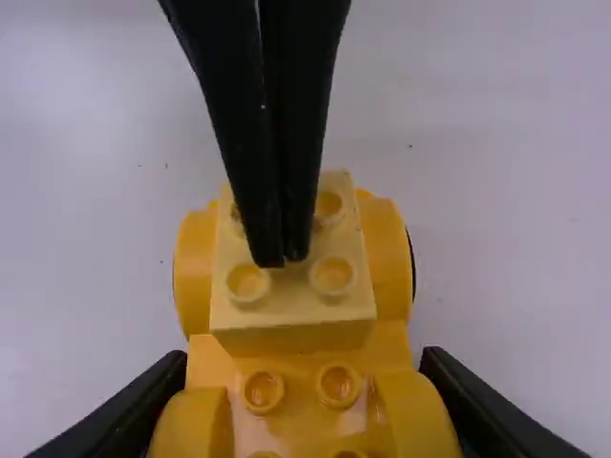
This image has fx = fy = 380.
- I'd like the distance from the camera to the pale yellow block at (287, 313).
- 74 mm
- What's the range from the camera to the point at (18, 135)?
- 156 mm
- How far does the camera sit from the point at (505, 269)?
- 117 mm
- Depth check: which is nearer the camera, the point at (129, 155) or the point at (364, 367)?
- the point at (364, 367)
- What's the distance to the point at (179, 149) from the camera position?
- 148 mm
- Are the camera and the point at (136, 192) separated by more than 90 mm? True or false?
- true
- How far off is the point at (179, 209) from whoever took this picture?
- 132 mm
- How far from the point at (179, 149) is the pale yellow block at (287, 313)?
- 101 mm
